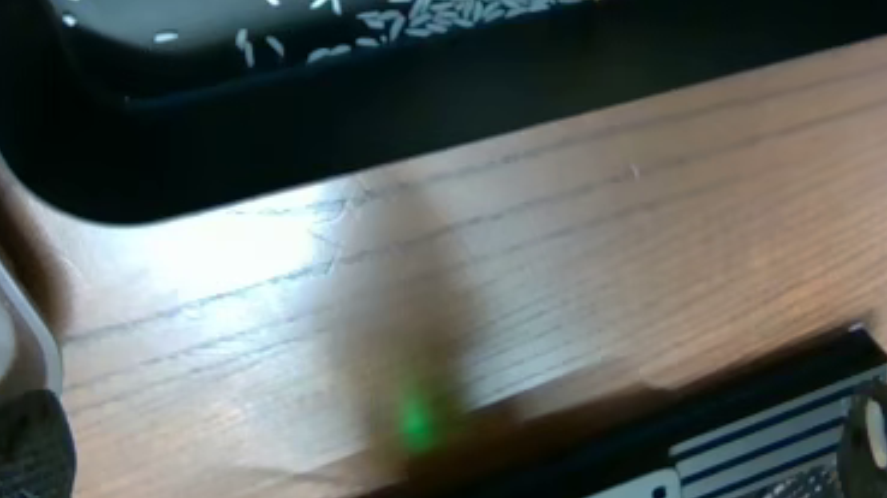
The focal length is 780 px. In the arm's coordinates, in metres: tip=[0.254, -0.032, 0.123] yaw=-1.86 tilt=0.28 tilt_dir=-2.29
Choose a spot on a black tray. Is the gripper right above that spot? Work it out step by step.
Black tray: pixel (145, 128)
Going straight down, the gripper lands at: (314, 45)
Error right in the image: about -0.046 m
Error up in the image: about -0.018 m
Image right, in the arm's axes = (cos(yaw), sin(yaw)) = (cos(-1.86), sin(-1.86)) = (-0.285, -0.958)
Image up, in the arm's axes = (-sin(yaw), cos(yaw)) = (0.958, -0.285)
Move = error right * image right + error up * image up = -0.046 * (-0.285, -0.958) + (-0.018) * (0.958, -0.285) = (-0.004, 0.049) m
New position = tip + move = (0.254, -0.032) + (-0.004, 0.049) = (0.250, 0.017) m
Length of the move = sqrt((-0.004)^2 + 0.049^2) = 0.049 m
Lined up (within 0.02 m)? 0.049 >= 0.02, so no
